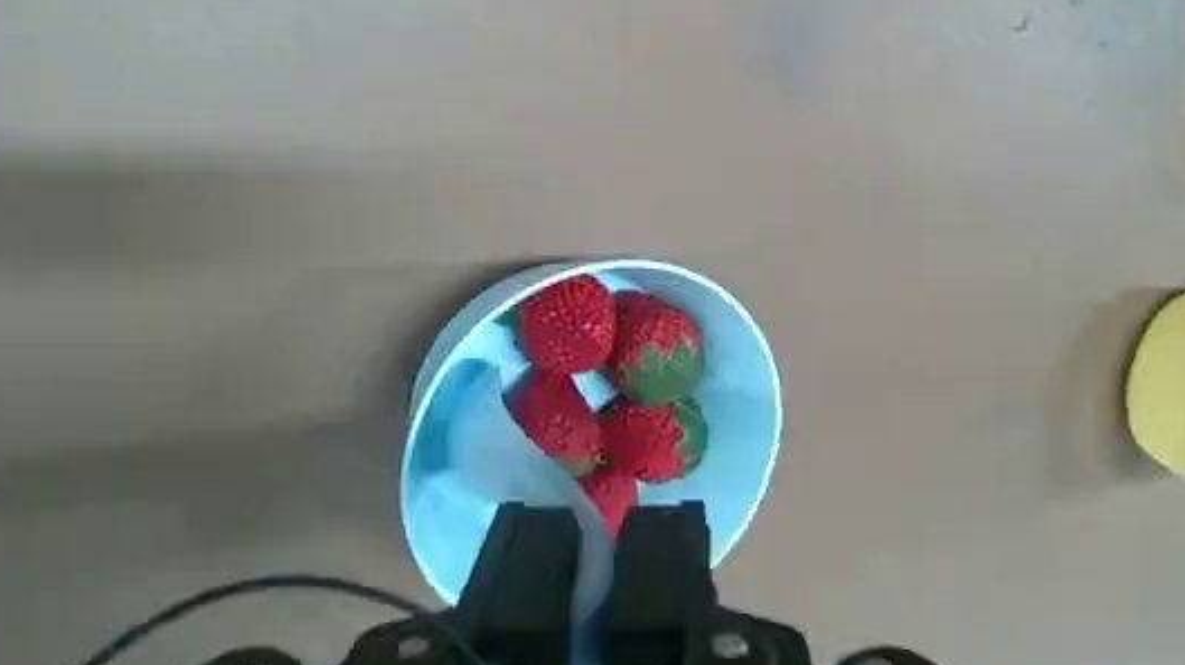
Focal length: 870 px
Input: Which way does the blue bowl at <449, 522> have to go in the picture to reach the strawberry at <567, 321>? Up or down?
Output: up
Input: Is the strawberry at <567, 321> less than 1.5 cm in width?
Output: Nope.
